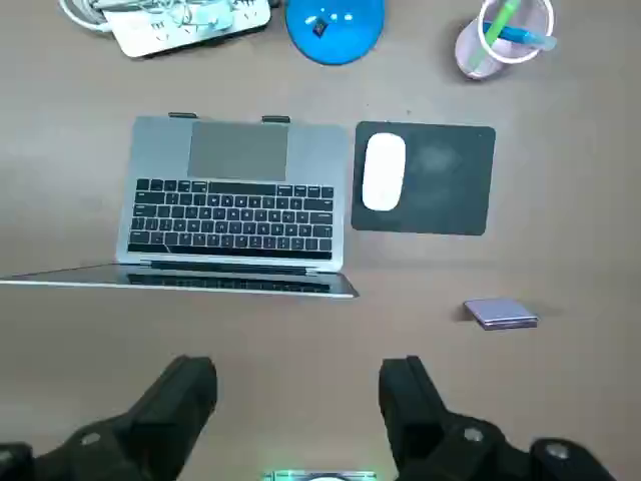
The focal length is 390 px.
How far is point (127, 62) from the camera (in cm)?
56.5
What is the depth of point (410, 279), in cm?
61.5
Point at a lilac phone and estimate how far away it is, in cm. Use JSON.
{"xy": [501, 316], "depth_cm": 54.9}
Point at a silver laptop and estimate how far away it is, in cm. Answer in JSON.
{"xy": [236, 200], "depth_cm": 53.0}
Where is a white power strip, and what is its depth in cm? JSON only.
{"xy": [191, 26], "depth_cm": 51.7}
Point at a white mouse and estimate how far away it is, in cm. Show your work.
Pixel: (383, 170)
Edges: (379, 211), (388, 133)
Apparent size = sqrt((388 - 379)**2 + (211 - 133)**2) = 79 px
Real size ~ 11.3 cm
Depth = focal length * real size / apparent size = 390 * 11.3 / 79 = 55.8 cm
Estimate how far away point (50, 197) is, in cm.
59.8
